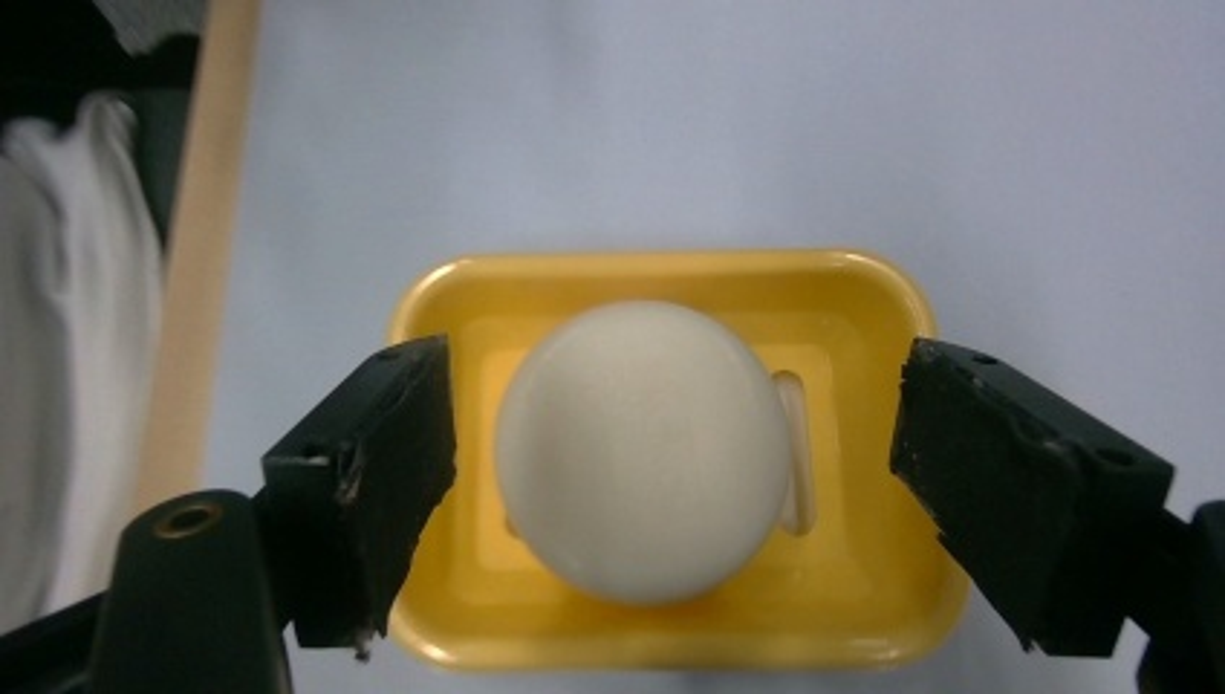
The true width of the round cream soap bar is 61 mm.
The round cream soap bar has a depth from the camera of 128 mm.
